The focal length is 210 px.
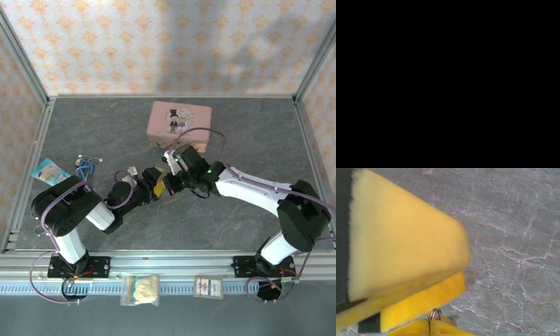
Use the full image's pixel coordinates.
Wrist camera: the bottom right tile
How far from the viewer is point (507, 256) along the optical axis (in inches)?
7.50

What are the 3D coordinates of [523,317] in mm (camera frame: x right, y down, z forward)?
(61, 54, 179)

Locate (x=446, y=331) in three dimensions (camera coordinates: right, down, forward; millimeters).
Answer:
(-1, 30, 81)

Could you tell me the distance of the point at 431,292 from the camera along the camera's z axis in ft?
0.441

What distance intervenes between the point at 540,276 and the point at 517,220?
0.052 metres

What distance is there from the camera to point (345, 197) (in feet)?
0.167

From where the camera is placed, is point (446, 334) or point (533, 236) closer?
point (446, 334)

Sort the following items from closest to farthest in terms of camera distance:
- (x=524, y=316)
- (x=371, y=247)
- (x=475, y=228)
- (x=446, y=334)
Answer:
(x=371, y=247), (x=446, y=334), (x=524, y=316), (x=475, y=228)

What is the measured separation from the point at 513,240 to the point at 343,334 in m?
0.196

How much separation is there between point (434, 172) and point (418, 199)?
17.4 cm

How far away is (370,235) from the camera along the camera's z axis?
0.049 metres

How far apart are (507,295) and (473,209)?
8.4 cm

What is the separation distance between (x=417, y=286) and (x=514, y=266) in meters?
0.142

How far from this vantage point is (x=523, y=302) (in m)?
0.181

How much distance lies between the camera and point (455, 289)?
0.135 metres

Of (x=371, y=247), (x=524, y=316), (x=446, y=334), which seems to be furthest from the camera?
(x=524, y=316)

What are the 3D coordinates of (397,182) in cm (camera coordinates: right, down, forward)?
(-5.6, -7.7, 23.2)

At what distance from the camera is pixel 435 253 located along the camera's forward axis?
0.197 feet

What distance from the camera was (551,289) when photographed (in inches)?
6.99

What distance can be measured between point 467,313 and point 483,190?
0.116 meters

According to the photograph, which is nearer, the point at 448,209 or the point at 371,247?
the point at 371,247

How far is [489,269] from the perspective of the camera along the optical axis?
7.56 inches

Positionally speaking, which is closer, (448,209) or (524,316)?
(524,316)
